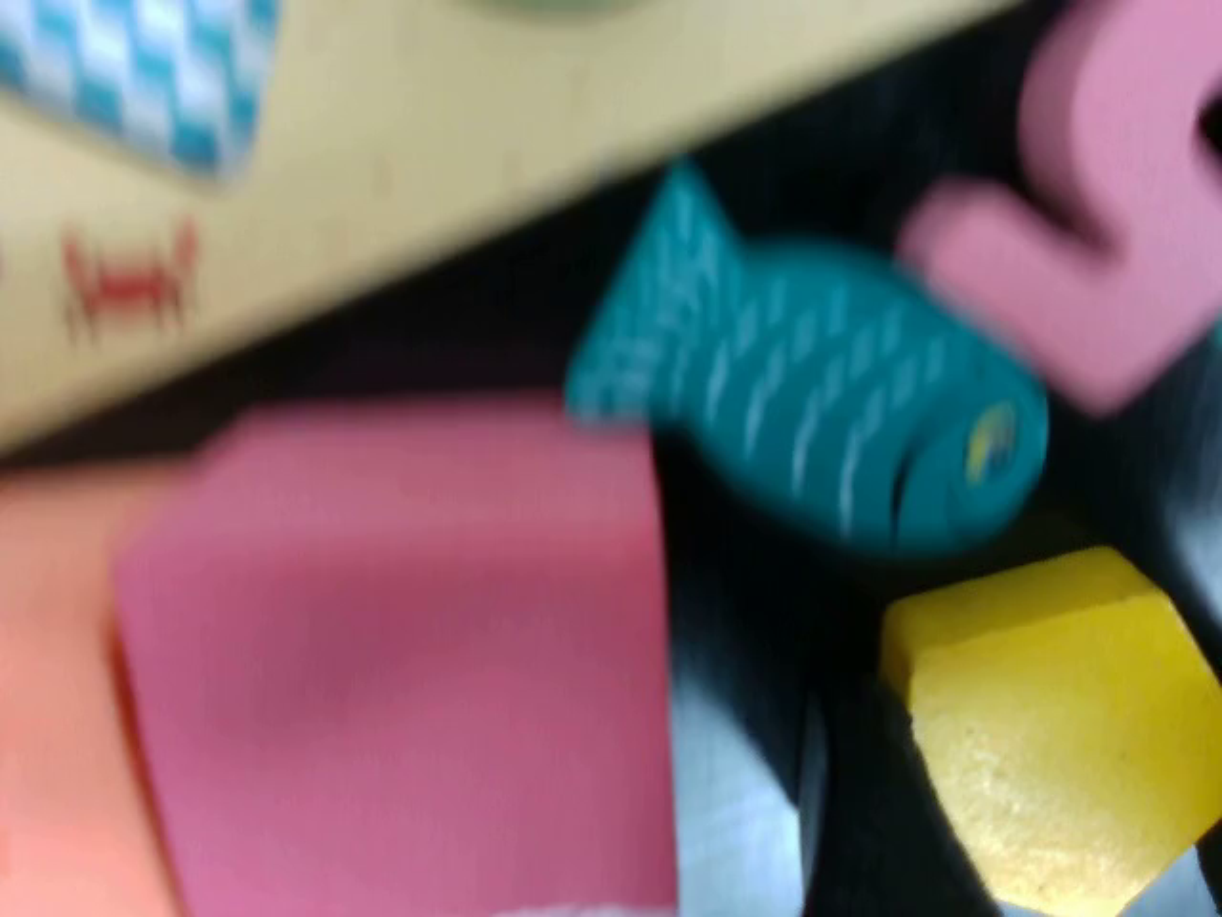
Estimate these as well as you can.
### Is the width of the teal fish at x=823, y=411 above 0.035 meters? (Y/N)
N.

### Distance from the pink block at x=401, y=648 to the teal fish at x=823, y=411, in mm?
42 millimeters.

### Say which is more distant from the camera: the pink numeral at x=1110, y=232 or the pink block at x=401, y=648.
The pink numeral.

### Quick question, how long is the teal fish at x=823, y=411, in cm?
4.1 centimeters.

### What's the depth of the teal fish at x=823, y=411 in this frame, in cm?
10.0 centimeters.

